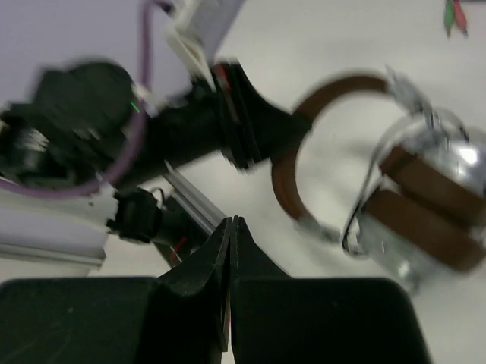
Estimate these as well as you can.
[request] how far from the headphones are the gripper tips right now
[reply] 4.5 inches
